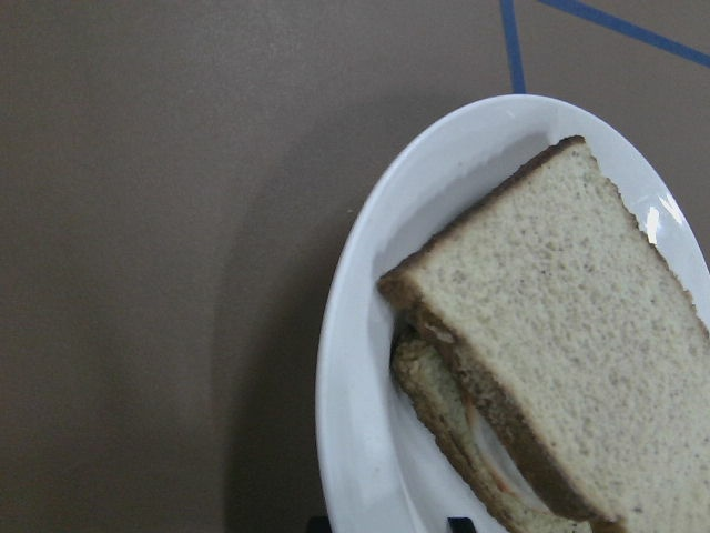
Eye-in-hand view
What's the distance to pixel x=353, y=255 from the camera position?
A) 15.1 cm
B) 9.2 cm
C) 24.7 cm
D) 5.7 cm
=> A) 15.1 cm
How far is it from pixel x=101, y=393 over to pixel x=353, y=255?
A) 8.0 cm
B) 4.7 cm
=> A) 8.0 cm
How far back from the lens is pixel x=260, y=178?
A) 10.2 cm
B) 17.7 cm
C) 5.8 cm
D) 3.3 cm
=> B) 17.7 cm
What depth does the camera see pixel x=304, y=479 at?
A) 16.9 cm
B) 37.2 cm
=> A) 16.9 cm
I want to know how far pixel x=421, y=29 is from the camera.
A) 51.9 cm
B) 15.0 cm
C) 34.3 cm
D) 22.7 cm
=> D) 22.7 cm
Okay, pixel x=311, y=170 versus pixel x=101, y=393: which one's closer to the camera?
A) pixel x=311, y=170
B) pixel x=101, y=393
=> B) pixel x=101, y=393
